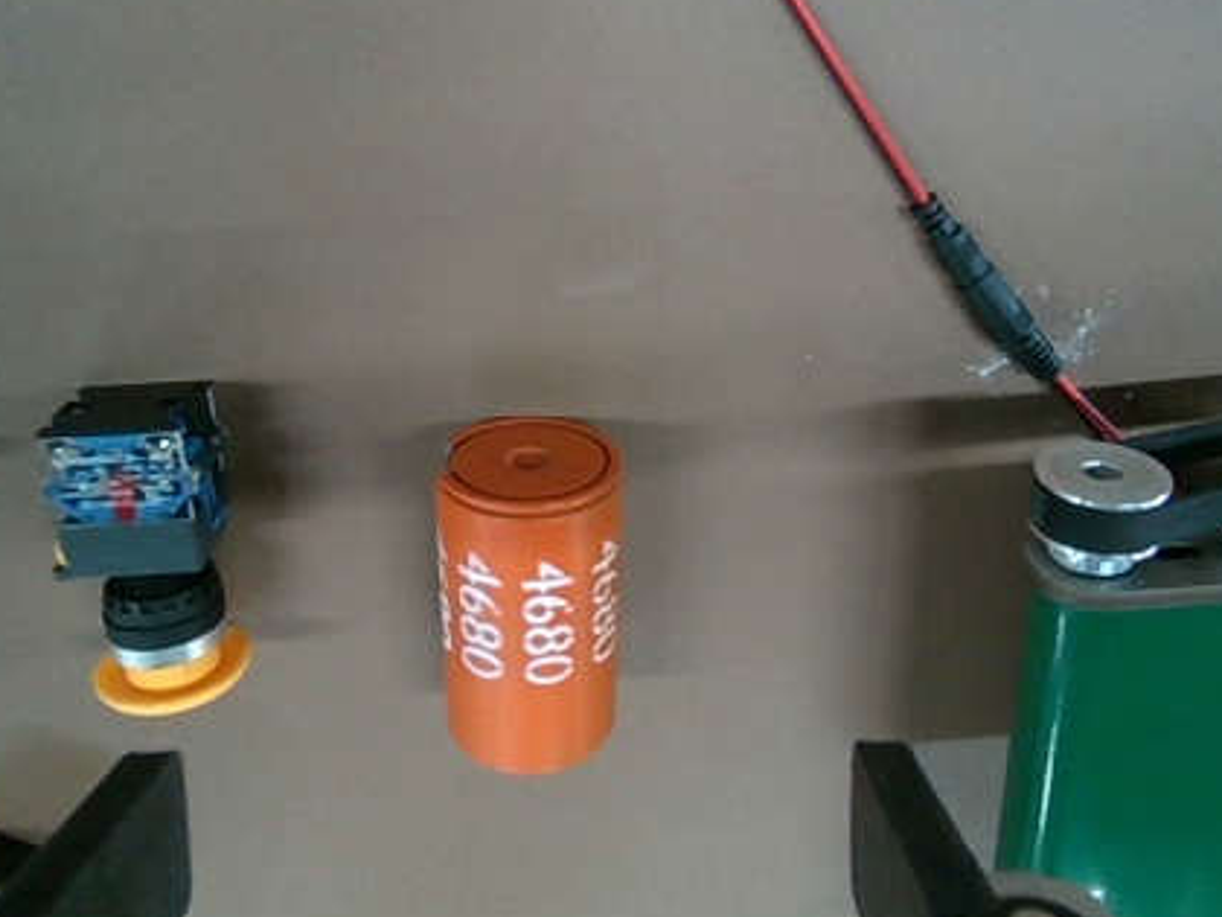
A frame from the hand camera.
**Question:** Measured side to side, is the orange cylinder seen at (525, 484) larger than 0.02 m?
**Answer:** yes

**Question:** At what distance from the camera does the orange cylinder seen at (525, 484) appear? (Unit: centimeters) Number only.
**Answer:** 26.2

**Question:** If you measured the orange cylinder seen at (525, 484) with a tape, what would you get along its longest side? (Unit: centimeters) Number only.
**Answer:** 8.8

